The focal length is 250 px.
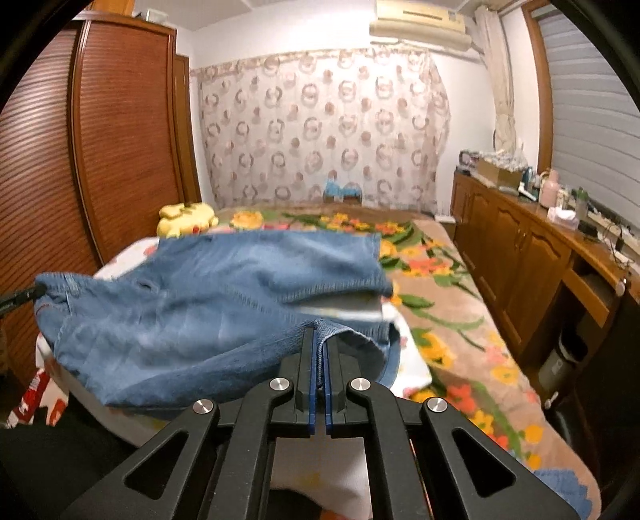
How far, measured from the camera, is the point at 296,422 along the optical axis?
6.6cm

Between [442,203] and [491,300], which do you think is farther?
[442,203]

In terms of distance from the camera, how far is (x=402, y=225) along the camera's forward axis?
1.273 meters

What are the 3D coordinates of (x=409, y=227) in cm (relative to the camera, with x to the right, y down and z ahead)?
(48.2, -24.0, 124.7)

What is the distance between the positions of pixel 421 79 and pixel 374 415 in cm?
224.0

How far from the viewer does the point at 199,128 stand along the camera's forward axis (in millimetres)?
1846

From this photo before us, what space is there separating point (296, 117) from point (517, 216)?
1.781m

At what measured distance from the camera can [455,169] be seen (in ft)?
5.814

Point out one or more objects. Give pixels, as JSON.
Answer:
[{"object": "floral blanket", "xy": [460, 304]}]

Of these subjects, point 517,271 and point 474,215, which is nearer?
point 517,271

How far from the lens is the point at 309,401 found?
0.073 metres

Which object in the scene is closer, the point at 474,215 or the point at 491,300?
the point at 491,300

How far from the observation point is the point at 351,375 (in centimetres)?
8.6

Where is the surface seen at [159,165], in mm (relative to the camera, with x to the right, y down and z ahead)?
(-880, -591, 1046)

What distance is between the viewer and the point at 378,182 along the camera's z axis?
1954 millimetres

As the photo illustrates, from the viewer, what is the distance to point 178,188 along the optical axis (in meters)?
1.242

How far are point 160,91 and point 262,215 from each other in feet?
3.409

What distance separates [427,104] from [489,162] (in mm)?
725
